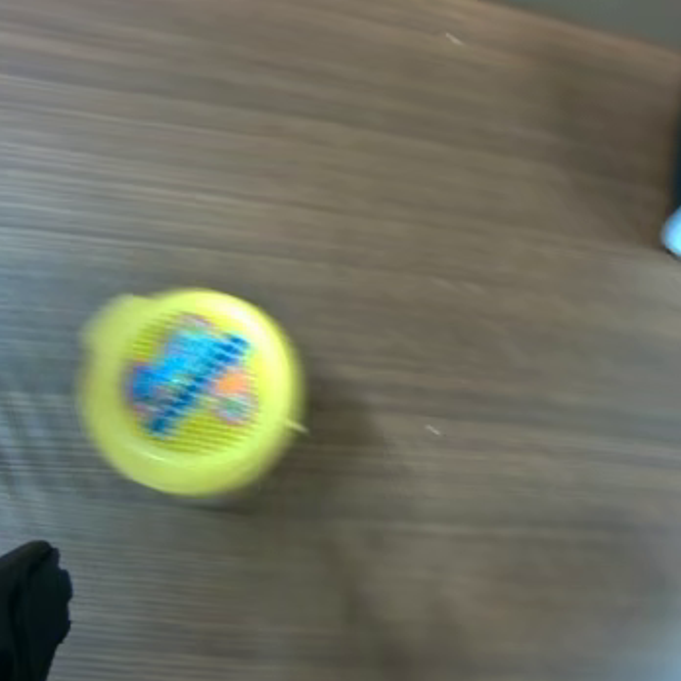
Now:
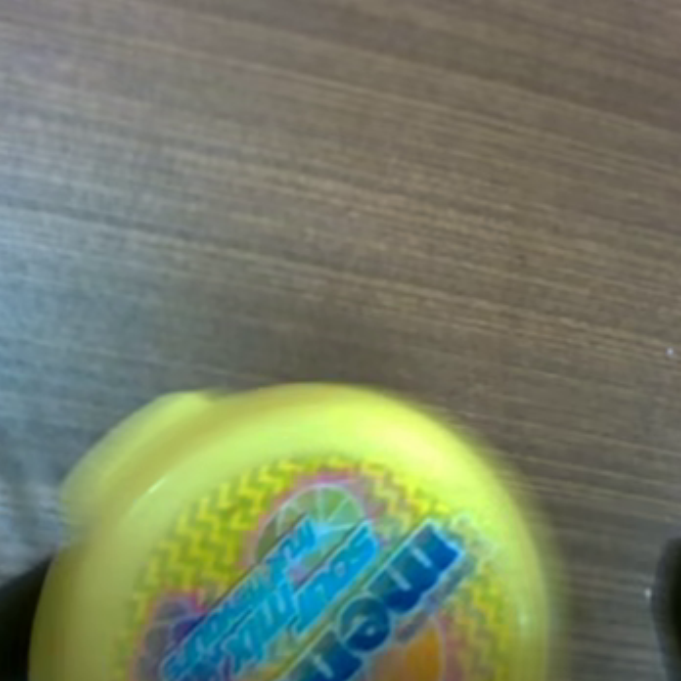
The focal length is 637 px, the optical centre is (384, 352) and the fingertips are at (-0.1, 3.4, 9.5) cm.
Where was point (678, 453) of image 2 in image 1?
[449, 347]
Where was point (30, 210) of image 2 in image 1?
[24, 229]
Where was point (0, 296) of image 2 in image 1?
[13, 284]
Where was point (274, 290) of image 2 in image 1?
[188, 268]
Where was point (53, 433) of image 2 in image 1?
[57, 363]
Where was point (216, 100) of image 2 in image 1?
[136, 149]
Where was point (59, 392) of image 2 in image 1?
[59, 339]
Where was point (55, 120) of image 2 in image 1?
[33, 170]
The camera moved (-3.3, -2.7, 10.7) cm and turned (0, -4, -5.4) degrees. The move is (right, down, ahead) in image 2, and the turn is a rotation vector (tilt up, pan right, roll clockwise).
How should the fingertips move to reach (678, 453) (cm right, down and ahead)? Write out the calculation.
In image 1: (449, 347)
Lens distortion: small
Corrected for the turn = (449, 347) rotated by (0, 4, 5.4) degrees = (494, 355)
Parallax in x = 494 - 678 = -184 px
Pixels from centre = 494 - 384 = 110 px
Depth = (focal length · move right - pixels from centre · move ahead) / parallax = (637 · (-3.3) - 110 · 10.7) / (-184) = (-2102.1 - 1177) / (-184) = -3279.1 / (-184) = 17.8 cm
Right of the camera = (x - centre x) · depth / focal length = (678 - 384) · 17.8 / 637 = 8.2 cm
Down from the camera = (y - centre y) · depth / focal length = (453 - 352) · 17.8 / 637 = 2.8 cm
Offset = (right, down, depth) - fingertips = (8.2, 2.8, 17.8) - (-0.1, 3.4, 9.5) = (8.3, -0.6, 8.3) cm
Between the fingers? no
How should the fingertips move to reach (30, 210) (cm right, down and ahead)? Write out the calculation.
In image 1: (24, 229)
Lens distortion: small
Corrected for the turn = (24, 229) rotated by (0, 4, 5.4) degrees = (93, 203)
Parallax in x = 93 - 30 = 63 px
Pixels from centre = 93 - 384 = -291 px
Depth = (focal length · move right - pixels from centre · move ahead) / parallax = (637 · (-3.3) - (-291) · 10.7) / 63 = (-2102.1 - (-3113.7)) / 63 = 1011.6 / 63 = 16.1 cm
Right of the camera = (x - centre x) · depth / focal length = (30 - 384) · 16.1 / 637 = -8.9 cm
Down from the camera = (y - centre y) · depth / focal length = (210 - 352) · 16.1 / 637 = -3.6 cm
Offset = (right, down, depth) - fingertips = (-8.9, -3.6, 16.1) - (-0.1, 3.4, 9.5) = (-8.8, -7.0, 6.6) cm
Between the fingers? no
